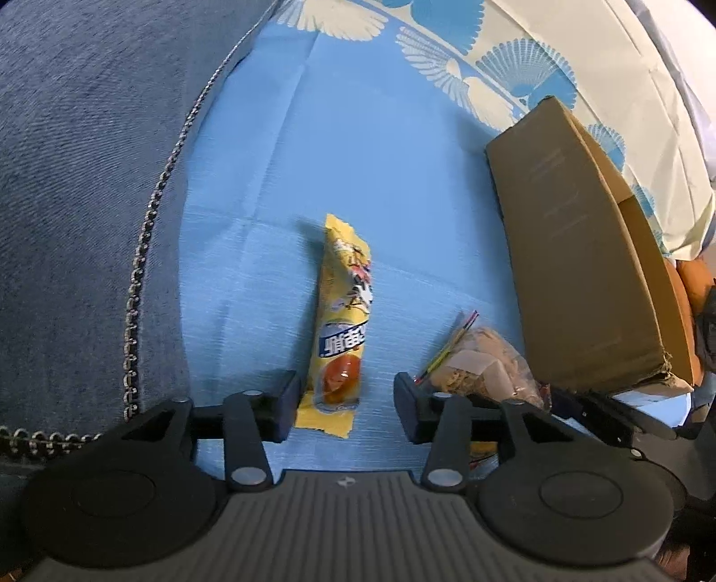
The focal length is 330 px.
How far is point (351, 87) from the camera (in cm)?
30.8
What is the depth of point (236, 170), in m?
0.206
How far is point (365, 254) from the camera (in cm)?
19.5
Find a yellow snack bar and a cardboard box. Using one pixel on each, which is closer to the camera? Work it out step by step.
Yellow snack bar: pixel (329, 403), depth ~ 15.6 cm
Cardboard box: pixel (603, 324), depth ~ 21.2 cm
Compare the depths: 15.6 < 21.2
Closer to the camera: yellow snack bar
